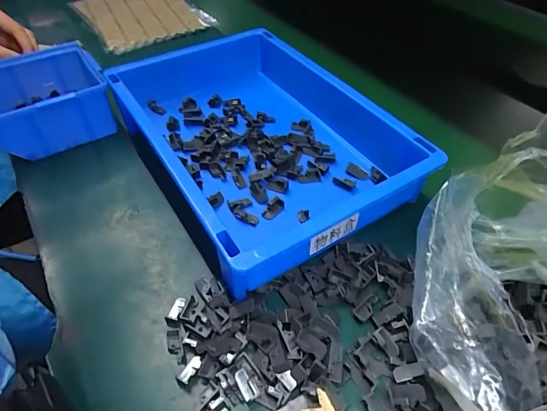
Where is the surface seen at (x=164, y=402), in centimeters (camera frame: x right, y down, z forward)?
(-7.2, 13.0, 25.7)

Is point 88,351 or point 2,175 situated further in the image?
point 2,175

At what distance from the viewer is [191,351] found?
0.903 feet

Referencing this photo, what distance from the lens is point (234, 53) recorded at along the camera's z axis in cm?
47.7

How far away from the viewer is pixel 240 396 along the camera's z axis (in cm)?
25.7

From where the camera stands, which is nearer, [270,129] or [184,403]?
[184,403]

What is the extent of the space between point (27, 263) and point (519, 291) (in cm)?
63.5

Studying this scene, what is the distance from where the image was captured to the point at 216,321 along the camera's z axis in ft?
0.950

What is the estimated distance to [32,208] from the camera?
1.239ft

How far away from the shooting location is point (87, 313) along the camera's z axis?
303mm

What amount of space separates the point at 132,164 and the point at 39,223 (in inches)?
4.28

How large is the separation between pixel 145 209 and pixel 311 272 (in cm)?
18.2

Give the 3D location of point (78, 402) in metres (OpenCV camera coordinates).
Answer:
(-0.130, 0.131, 0.260)

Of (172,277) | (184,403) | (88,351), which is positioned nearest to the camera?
(184,403)

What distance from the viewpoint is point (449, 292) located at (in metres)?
0.240

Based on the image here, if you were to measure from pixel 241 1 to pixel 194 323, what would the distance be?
0.718m

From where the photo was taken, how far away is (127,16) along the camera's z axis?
666 millimetres

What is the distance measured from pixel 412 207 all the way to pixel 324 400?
205 millimetres

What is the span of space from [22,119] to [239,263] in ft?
0.950

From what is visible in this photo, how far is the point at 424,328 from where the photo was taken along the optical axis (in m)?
0.235

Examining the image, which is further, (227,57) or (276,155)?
(227,57)

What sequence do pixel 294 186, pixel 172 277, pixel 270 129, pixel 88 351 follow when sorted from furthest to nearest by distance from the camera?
pixel 270 129 > pixel 294 186 > pixel 172 277 > pixel 88 351

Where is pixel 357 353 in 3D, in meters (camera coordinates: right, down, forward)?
(0.059, 0.104, 0.268)
